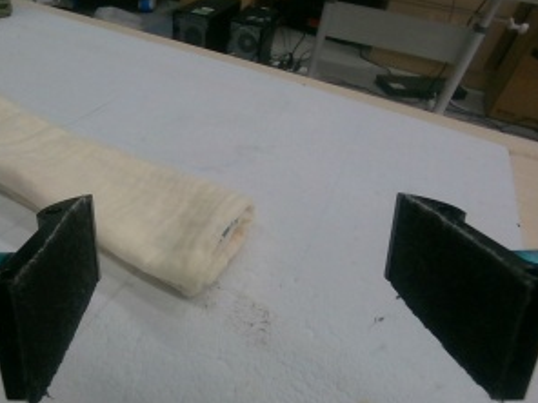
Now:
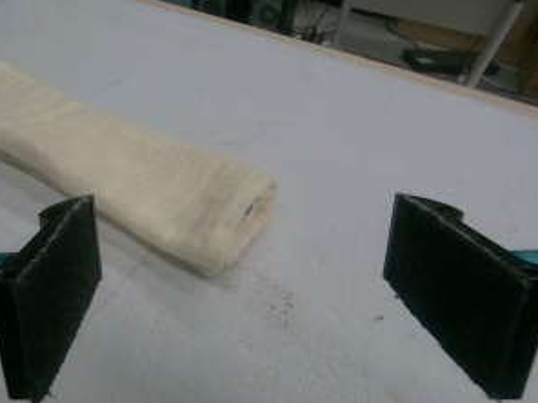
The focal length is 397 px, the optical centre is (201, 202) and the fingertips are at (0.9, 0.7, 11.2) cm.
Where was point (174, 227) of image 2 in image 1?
[155, 249]
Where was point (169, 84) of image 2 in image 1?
[150, 111]
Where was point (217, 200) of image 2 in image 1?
[196, 223]
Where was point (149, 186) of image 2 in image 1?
[131, 210]
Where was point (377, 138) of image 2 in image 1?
[348, 162]
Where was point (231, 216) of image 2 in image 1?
[209, 238]
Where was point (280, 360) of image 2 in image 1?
[258, 375]
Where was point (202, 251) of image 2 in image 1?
[182, 272]
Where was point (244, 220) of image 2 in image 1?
[222, 242]
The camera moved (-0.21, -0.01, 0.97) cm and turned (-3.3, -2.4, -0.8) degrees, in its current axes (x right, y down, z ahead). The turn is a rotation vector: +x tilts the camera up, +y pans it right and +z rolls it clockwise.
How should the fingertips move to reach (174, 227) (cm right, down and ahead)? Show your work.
In image 1: (155, 249)
Lens distortion: small
With the camera's turn undone = (155, 249) rotated by (3.3, 2.4, 0.8) degrees = (171, 225)
Shift in x = 171 - 174 = -3 px, too small to triangulate
Depth by eye ≈ 19.0 cm
Right of the camera = (x - centre x) * depth / focal length = (174 - 201) * 19.0 / 397 = -1.3 cm
Down from the camera = (y - centre y) * depth / focal length = (227 - 202) * 19.0 / 397 = 1.2 cm
Offset = (right, down, depth) - fingertips = (-1.3, 1.2, 19.0) - (0.9, 0.7, 11.2) = (-2.2, 0.5, 7.8) cm
Between the fingers? no
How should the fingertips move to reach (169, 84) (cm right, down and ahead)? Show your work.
In image 1: (150, 111)
Lens distortion: small
With the camera's turn undone = (150, 111) rotated by (3.3, 2.4, 0.8) degrees = (168, 86)
Shift in y = 86 - 84 = 2 px, too small to triangulate
Depth by eye ≈ 33.2 cm
Right of the camera ≈ -2.6 cm
Down from the camera ≈ -10.0 cm
Offset = (right, down, depth) - fingertips = (-2.6, -10.0, 33.2) - (0.9, 0.7, 11.2) = (-3.5, -10.7, 22.0) cm
Between the fingers? no
